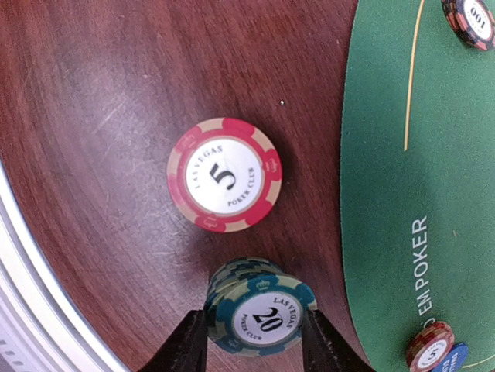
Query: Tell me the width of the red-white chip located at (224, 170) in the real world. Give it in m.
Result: About 0.039 m.
